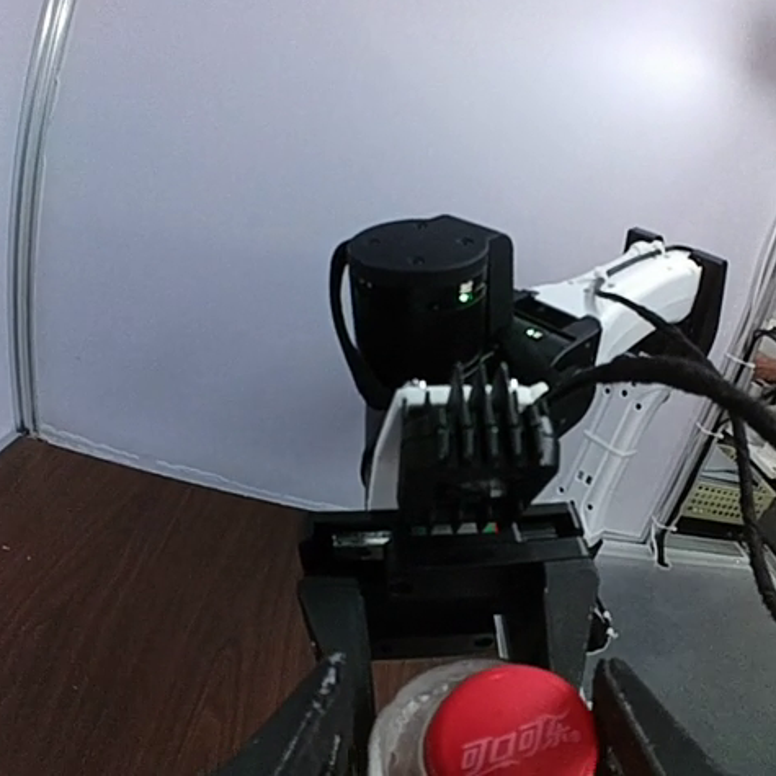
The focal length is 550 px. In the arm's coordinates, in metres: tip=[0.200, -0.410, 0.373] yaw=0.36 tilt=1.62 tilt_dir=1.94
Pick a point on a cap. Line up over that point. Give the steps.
Cap: at (515, 719)
Where the gripper would land: (472, 686)
Error right in the image ≈ 0.006 m
Error up in the image ≈ -0.013 m
Image right, in the arm's axes = (cos(yaw), sin(yaw)) = (cos(0.36), sin(0.36)) = (0.936, 0.352)
Image up, in the arm's axes = (-sin(yaw), cos(yaw)) = (-0.352, 0.936)
Move = error right * image right + error up * image up = 0.006 * (0.936, 0.352) + (-0.013) * (-0.352, 0.936) = (0.010, -0.010) m
Target = tip + move = (0.200, -0.410) + (0.010, -0.010) = (0.210, -0.420) m
Distance to move = sqrt(0.010^2 + (-0.010)^2) = 0.014 m
Lined up already (within 0.02 m)? 0.014 < 0.02, so yes
